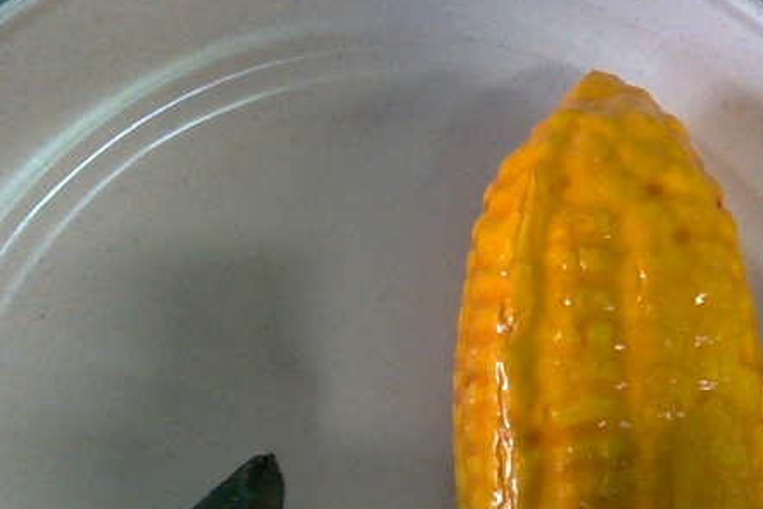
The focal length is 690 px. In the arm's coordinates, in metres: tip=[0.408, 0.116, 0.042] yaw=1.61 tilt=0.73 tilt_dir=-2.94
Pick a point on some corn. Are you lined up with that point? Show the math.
Corn: at (617, 411)
Where the gripper would land if lowered vertically: (524, 469)
Offset right in the image ≈ 0.012 m
Offset up in the image ≈ 0.008 m
Image right, in the arm's axes = (cos(yaw), sin(yaw)) = (cos(1.61), sin(1.61)) = (-0.039, 0.999)
Image up, in the arm's axes = (-sin(yaw), cos(yaw)) = (-0.999, -0.039)
Move = offset right × image right + offset up × image up = 0.012 × (-0.039, 0.999) + 0.008 × (-0.999, -0.039) = (-0.008, 0.012) m
Goal = tip + move = (0.408, 0.116) + (-0.008, 0.012) = (0.400, 0.128) m
Length of the move = √((-0.008)² + 0.012²) = 0.014 m
Lined up (within 0.02 m)? 0.014 < 0.02, so yes
